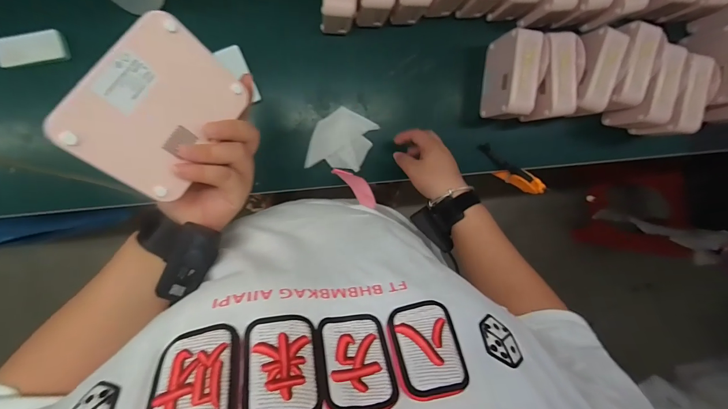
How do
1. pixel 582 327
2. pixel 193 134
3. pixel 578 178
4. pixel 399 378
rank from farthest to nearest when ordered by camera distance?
pixel 578 178 > pixel 582 327 > pixel 193 134 > pixel 399 378

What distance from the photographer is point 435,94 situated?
2.022ft

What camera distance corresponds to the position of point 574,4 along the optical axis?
1.702ft

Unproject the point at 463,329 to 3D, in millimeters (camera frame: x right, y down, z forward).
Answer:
(61, 77, 210)

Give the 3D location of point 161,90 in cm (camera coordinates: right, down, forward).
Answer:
(-16.1, -9.1, 27.2)

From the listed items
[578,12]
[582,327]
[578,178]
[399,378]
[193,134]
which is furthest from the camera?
[578,178]

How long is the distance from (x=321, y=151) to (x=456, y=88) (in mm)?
270

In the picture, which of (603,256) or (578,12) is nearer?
(578,12)

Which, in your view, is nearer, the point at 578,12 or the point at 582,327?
the point at 582,327

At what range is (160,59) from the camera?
267 mm

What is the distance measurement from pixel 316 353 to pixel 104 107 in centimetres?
23.0

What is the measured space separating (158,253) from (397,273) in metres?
0.22

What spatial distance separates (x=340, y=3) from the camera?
476 mm

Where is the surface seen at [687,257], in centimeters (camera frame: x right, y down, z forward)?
(99.4, 16.4, 105.2)

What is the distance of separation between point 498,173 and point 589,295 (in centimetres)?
119.9

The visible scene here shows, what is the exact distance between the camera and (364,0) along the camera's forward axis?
19.02 inches

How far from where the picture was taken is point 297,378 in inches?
6.88

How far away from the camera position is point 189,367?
0.17m

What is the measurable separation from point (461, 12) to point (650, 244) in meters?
1.09

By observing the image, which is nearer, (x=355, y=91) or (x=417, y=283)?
(x=417, y=283)

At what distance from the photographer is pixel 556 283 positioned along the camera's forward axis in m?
1.58

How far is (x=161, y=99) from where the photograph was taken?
0.27m

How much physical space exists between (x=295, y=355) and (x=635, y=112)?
2.134 ft
